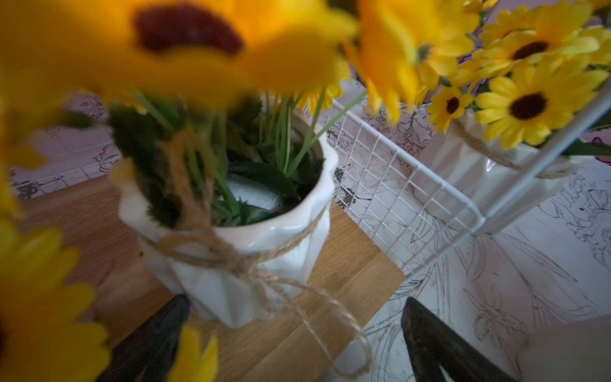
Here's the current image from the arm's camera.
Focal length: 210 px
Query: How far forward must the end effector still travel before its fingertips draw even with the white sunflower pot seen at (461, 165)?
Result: 9.6 centimetres
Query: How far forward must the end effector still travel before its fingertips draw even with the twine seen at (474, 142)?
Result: 9.3 centimetres
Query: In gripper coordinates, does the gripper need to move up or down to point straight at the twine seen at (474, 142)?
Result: up
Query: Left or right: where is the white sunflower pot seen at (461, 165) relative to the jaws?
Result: right
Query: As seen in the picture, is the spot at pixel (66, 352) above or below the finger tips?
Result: below
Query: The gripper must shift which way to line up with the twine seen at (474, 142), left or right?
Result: right
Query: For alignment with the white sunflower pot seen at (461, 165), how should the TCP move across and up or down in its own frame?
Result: right by 13.1 centimetres, up by 2.6 centimetres
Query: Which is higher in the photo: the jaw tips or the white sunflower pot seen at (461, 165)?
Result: the white sunflower pot seen at (461, 165)
